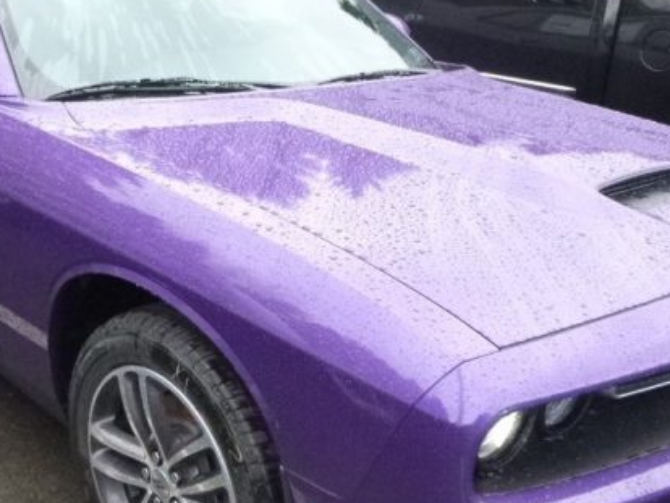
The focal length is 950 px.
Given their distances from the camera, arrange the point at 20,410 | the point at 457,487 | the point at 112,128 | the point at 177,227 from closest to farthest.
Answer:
the point at 457,487, the point at 177,227, the point at 112,128, the point at 20,410

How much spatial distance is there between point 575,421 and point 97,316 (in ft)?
3.92

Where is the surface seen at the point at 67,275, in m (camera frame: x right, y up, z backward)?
(-0.62, -0.06, -2.17)

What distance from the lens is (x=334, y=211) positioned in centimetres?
192

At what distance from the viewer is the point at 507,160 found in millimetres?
2278

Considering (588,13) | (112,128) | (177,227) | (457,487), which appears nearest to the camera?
(457,487)

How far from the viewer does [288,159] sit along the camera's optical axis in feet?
7.18

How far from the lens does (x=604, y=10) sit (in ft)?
14.2

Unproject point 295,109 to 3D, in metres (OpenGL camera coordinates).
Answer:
(-0.11, 0.38, -2.56)

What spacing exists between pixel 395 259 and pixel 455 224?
0.22 metres

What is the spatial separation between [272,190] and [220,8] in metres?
1.15

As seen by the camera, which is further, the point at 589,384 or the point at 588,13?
the point at 588,13

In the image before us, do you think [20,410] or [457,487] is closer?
[457,487]

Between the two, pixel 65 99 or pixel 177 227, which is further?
pixel 65 99

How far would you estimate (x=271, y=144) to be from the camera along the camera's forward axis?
7.45 ft

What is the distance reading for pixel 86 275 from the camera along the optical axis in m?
2.15

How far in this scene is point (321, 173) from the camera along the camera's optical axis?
6.96ft

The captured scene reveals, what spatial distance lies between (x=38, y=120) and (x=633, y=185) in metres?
1.45

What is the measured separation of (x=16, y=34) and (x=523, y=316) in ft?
5.57

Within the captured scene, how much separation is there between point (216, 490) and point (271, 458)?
24 cm

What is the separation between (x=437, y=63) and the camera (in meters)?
3.39

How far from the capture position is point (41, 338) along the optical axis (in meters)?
2.36

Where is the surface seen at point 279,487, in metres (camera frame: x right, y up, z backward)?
(-0.11, -0.45, -1.80)
